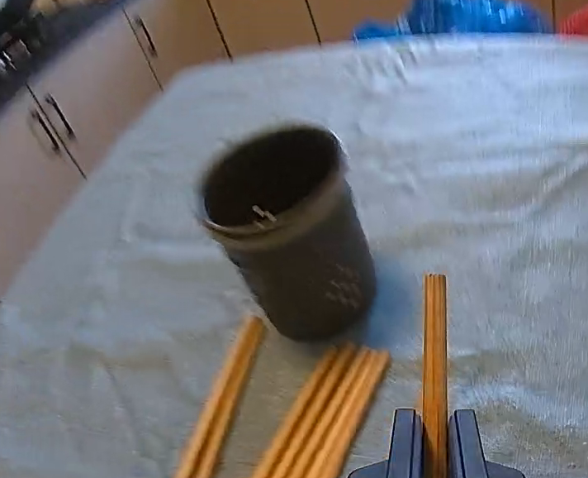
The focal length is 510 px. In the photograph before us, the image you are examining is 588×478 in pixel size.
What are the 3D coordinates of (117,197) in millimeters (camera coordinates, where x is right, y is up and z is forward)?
(-187, 46, 511)

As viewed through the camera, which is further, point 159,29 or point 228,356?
point 159,29

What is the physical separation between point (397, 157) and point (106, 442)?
0.302m

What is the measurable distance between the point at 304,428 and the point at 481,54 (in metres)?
0.413

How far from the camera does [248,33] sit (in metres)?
1.654

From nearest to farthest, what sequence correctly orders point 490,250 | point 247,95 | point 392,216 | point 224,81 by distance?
point 490,250 < point 392,216 < point 247,95 < point 224,81

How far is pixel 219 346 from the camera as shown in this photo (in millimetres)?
325

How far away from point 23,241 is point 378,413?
108.7 centimetres

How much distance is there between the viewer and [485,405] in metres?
0.234

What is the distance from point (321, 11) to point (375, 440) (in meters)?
1.489

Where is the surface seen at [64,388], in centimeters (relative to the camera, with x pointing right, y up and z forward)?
(-18.3, -10.6, 35.2)

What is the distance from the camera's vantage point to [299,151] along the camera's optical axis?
284mm

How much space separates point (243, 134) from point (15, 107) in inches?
32.96

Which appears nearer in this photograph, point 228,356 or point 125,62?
point 228,356

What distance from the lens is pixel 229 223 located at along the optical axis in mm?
270

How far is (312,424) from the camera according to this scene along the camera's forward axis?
0.260 metres

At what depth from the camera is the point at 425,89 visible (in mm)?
458

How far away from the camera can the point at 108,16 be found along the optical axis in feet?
4.082

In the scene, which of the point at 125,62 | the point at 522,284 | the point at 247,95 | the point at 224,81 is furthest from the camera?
the point at 125,62

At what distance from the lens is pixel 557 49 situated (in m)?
0.448

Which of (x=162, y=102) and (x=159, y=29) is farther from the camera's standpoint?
(x=159, y=29)

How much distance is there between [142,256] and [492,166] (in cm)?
29.2

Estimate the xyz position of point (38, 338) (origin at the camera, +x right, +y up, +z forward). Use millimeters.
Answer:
(-232, -78, 405)
